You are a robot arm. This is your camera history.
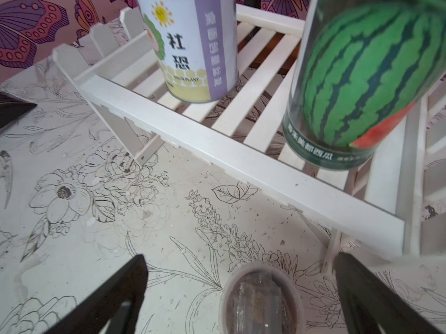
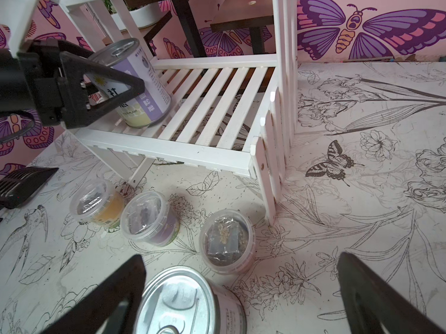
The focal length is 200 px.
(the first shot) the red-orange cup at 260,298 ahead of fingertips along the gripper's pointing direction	4 cm
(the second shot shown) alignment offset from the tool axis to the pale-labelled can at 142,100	13 cm to the left; 3 cm up
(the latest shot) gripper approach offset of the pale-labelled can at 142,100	20 cm
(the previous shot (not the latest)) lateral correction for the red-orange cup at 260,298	right
